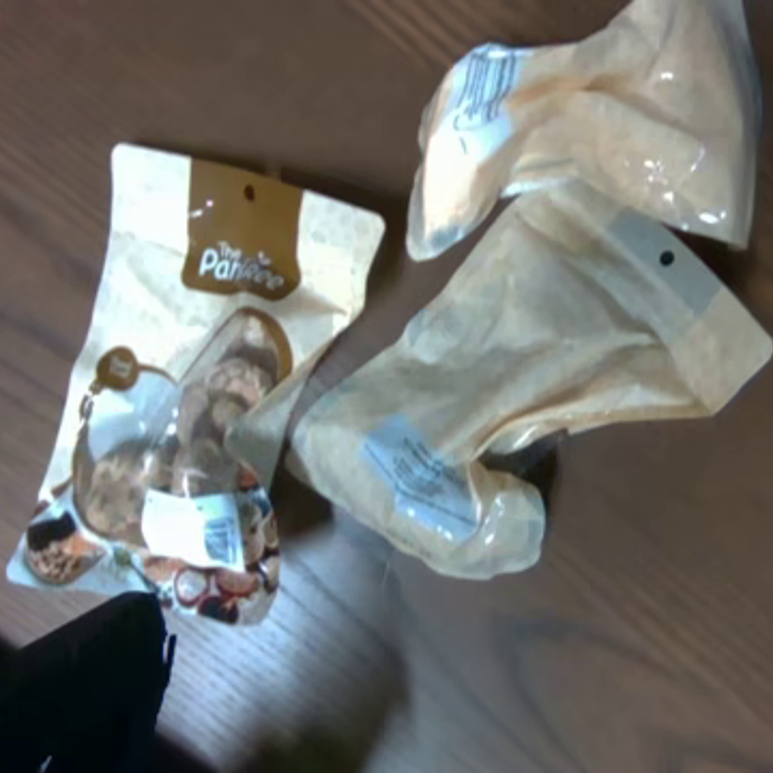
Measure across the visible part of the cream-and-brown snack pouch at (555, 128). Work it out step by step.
Actual span ≈ 16.4 cm
Edges: (419, 134), (758, 120)
Span in pixels = √((758 − 419)² + (134 − 120)²) = 339 px
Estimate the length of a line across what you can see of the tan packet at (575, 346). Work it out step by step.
Actual span ≈ 20.2 cm
Edges: (390, 535), (679, 242)
Span in pixels = √((679 − 390)² + (535 − 242)²) = 412 px
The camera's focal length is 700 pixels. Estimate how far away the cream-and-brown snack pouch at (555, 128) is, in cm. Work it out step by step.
Depth = focal length × actual span / span in pixels = 700 × 16.4 / 339 = 33.9 cm
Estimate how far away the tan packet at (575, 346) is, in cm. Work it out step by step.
Depth = focal length × actual span / span in pixels = 700 × 20.2 / 412 = 34.3 cm
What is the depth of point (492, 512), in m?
0.319
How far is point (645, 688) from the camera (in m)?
0.380
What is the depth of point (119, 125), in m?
0.367
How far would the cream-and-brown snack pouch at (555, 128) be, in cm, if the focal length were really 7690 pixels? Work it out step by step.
Depth = focal length × actual span / span in pixels = 7690 × 16.4 / 339 = 372.0 cm
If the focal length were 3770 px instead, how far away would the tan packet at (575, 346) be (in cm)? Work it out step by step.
Depth = focal length × actual span / span in pixels = 3770 × 20.2 / 412 = 184.8 cm
